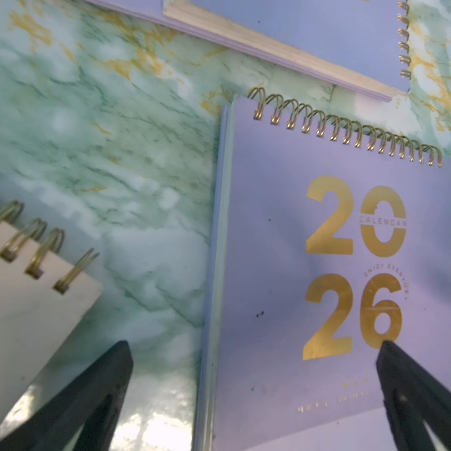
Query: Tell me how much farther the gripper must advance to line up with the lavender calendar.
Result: 41mm
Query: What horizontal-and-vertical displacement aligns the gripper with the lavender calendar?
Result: 42mm to the right and 5mm up
